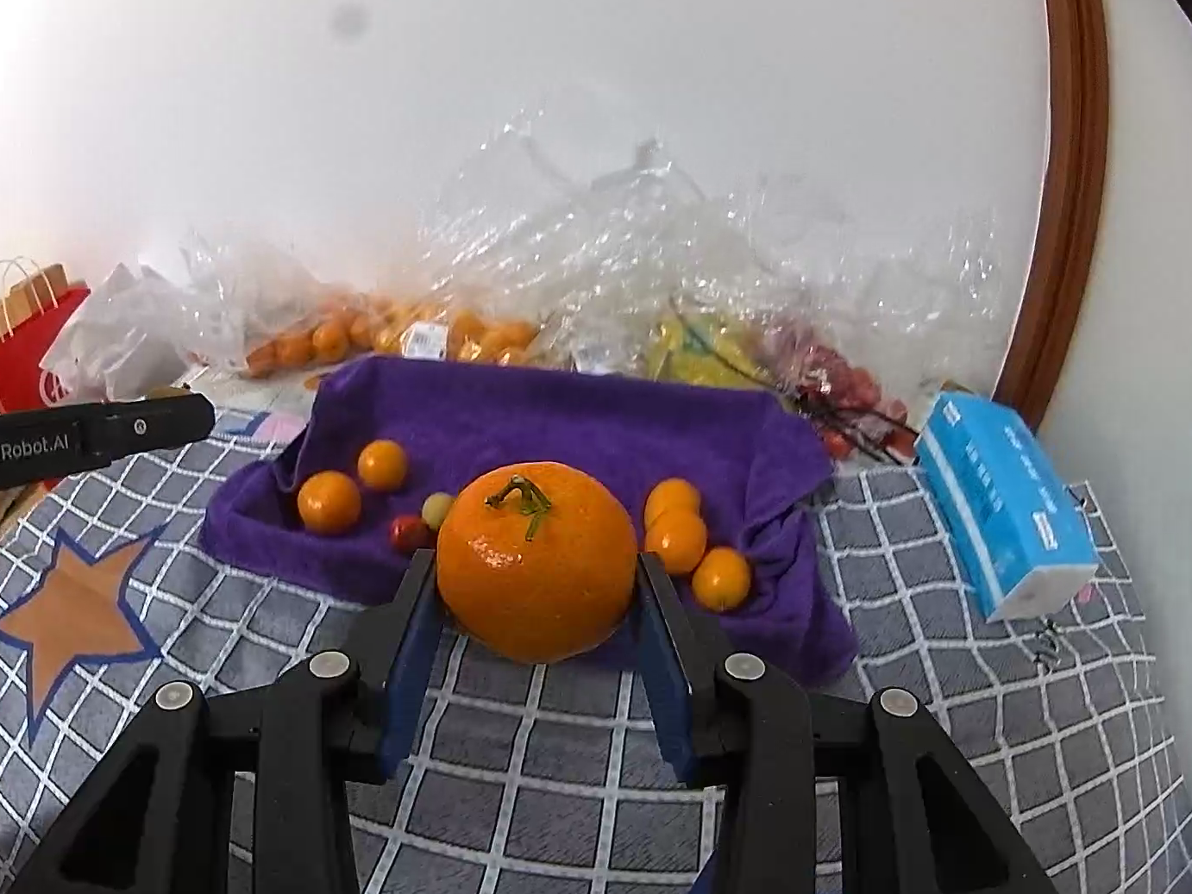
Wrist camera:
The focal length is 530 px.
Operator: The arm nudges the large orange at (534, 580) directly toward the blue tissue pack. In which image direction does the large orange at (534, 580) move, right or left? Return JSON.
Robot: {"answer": "right"}
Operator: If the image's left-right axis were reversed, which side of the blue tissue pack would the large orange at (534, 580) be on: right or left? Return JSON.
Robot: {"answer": "right"}
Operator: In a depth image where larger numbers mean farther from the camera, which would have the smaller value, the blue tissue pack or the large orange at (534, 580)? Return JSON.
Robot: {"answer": "the large orange"}
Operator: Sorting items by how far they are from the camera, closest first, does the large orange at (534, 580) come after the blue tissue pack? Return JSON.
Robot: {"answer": "no"}
